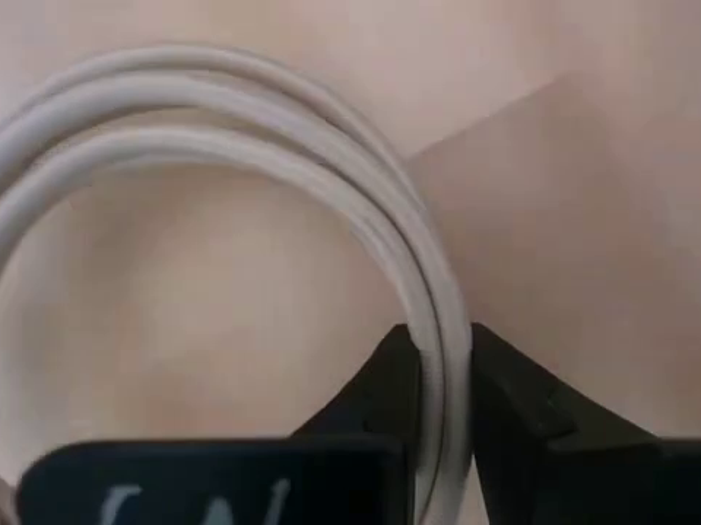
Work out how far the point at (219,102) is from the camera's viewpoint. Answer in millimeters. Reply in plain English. The depth of the point at (219,102) is 105 mm.
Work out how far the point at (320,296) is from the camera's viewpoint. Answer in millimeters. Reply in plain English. The depth of the point at (320,296) is 135 mm.
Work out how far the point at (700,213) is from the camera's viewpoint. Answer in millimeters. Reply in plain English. The depth of the point at (700,213) is 102 mm.
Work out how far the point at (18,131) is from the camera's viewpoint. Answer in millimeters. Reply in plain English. The depth of the point at (18,131) is 116 mm.
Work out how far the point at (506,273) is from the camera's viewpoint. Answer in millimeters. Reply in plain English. The depth of the point at (506,273) is 115 mm.
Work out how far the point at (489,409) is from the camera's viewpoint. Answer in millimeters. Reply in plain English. The depth of the point at (489,409) is 77 mm.
